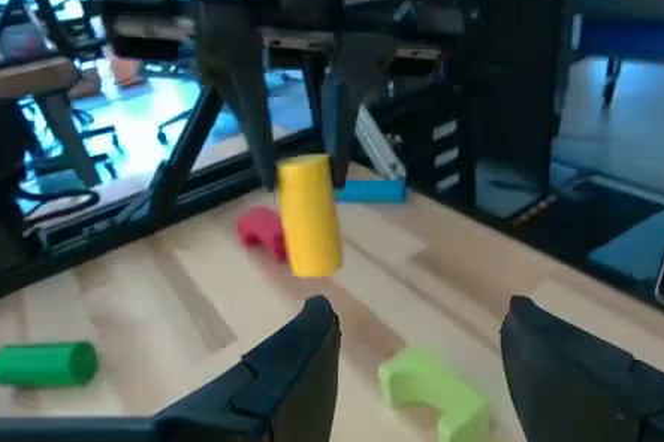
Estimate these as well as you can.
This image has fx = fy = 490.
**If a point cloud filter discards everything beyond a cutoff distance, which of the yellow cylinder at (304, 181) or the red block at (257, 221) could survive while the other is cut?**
The yellow cylinder.

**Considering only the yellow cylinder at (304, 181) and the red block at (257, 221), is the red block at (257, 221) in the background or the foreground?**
The background.

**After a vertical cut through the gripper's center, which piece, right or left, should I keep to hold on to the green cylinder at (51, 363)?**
Left.

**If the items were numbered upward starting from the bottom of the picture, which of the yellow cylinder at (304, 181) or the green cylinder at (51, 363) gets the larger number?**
The yellow cylinder.

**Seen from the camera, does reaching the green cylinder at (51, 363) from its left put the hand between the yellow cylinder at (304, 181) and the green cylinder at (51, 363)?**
No.

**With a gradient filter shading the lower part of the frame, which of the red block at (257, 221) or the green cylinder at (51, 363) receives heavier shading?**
The green cylinder.

